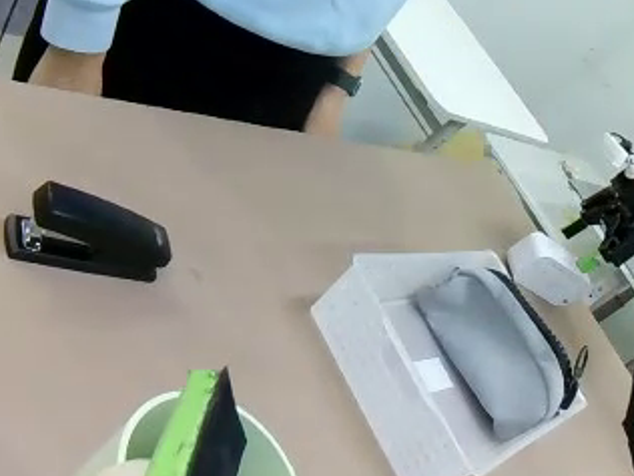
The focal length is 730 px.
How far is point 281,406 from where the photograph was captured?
22.12 inches

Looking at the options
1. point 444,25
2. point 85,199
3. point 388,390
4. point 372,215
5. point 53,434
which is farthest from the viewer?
point 444,25

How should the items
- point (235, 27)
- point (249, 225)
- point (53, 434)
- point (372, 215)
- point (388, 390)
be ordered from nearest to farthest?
point (53, 434) → point (388, 390) → point (249, 225) → point (235, 27) → point (372, 215)

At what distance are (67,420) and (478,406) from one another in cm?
46.5

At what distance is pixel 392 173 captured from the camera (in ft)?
3.090

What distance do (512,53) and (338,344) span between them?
9.308 ft

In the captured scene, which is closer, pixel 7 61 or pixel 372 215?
pixel 372 215

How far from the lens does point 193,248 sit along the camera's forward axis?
1.963ft

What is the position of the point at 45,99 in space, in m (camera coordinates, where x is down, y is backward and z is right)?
(-0.110, -0.572, -0.228)

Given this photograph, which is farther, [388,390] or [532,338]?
[532,338]

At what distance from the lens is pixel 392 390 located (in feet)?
1.963

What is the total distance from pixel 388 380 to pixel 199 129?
0.303 metres

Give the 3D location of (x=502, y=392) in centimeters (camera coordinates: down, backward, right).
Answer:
(16.2, -72.5, 18.8)

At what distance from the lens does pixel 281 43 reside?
78.2 cm

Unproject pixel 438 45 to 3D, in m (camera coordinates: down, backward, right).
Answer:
(-0.413, -1.513, 0.260)

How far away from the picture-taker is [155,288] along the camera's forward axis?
544mm

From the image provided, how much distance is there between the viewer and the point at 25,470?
38.5cm

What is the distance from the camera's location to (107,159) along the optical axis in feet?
1.924

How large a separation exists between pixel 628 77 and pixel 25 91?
3228mm

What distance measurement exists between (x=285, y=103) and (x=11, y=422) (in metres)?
0.576

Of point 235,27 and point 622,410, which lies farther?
point 622,410

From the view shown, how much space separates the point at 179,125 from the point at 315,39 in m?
0.186

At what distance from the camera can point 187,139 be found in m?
0.683
